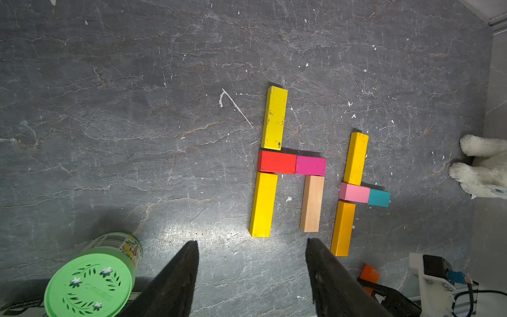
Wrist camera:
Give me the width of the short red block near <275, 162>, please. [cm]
3.0 cm.
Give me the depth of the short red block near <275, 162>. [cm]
26.9 cm.
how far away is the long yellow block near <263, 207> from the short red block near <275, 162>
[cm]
6.6 cm.
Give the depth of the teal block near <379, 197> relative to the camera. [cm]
34.7 cm.
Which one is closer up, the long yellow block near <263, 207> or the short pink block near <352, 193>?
The long yellow block.
